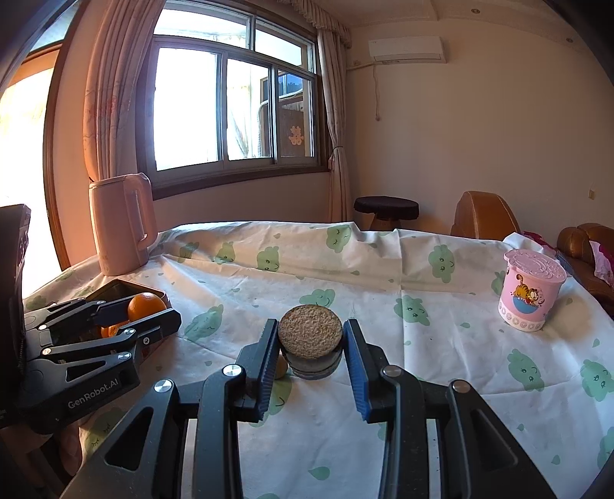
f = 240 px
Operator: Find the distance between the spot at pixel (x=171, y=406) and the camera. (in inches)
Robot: Its depth is about 2.2 inches.
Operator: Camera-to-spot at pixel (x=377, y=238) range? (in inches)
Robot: About 14.9 inches.
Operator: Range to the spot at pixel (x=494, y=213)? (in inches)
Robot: Somewhere near 36.9 inches.
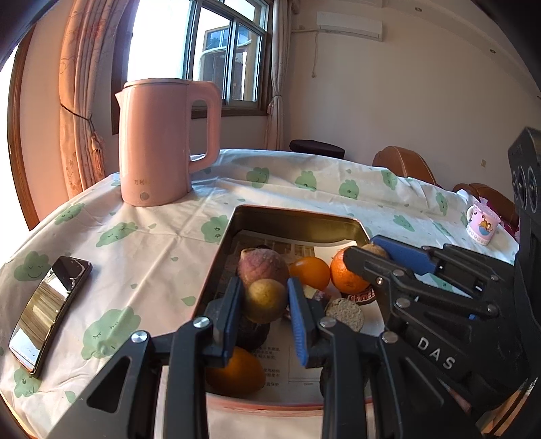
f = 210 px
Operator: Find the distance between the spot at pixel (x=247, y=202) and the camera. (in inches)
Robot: Its depth is about 13.5 inches.
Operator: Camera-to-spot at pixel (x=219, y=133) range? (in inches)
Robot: About 13.1 inches.
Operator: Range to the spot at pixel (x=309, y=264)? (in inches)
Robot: Somewhere near 7.3 inches.
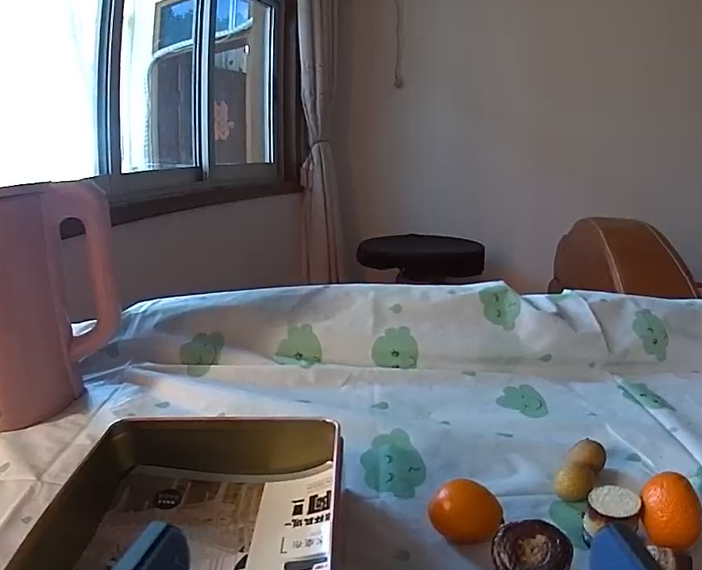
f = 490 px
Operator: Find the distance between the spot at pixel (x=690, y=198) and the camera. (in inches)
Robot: Its depth is about 82.5 inches.
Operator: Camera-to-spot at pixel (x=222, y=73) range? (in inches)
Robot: About 79.0 inches.
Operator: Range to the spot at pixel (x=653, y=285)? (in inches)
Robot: Somewhere near 47.4 inches.
